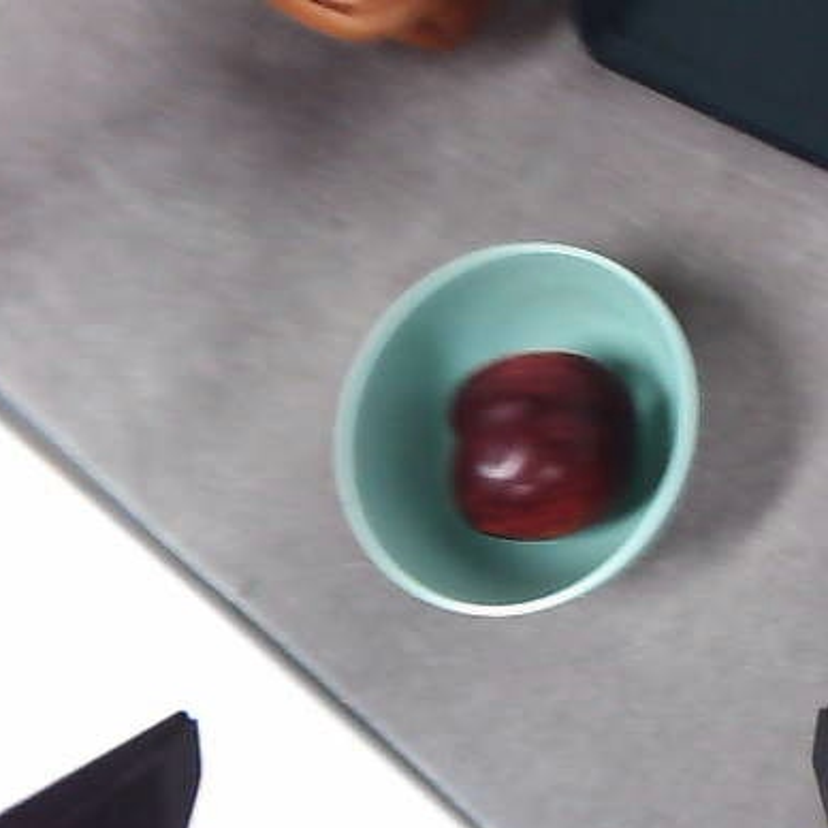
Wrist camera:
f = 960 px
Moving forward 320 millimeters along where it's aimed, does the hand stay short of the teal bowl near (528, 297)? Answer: No
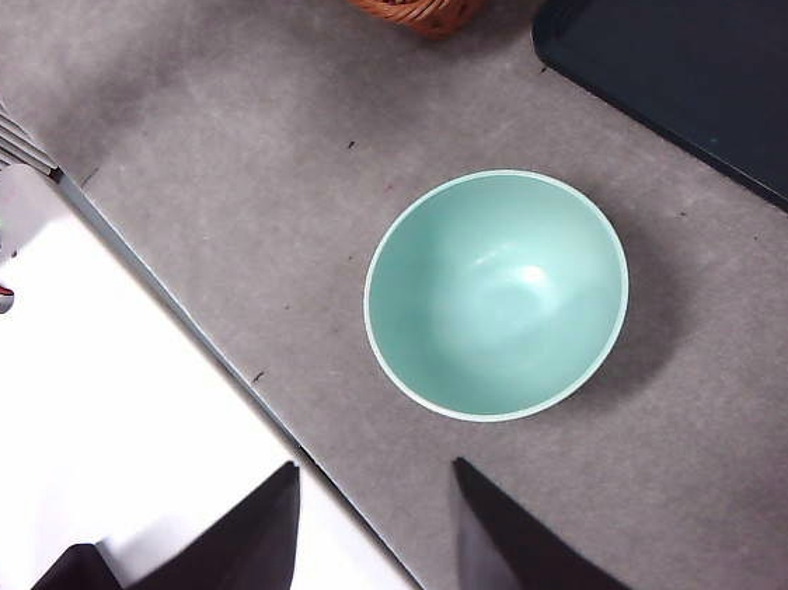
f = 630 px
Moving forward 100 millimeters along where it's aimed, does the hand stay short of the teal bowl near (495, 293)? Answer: Yes
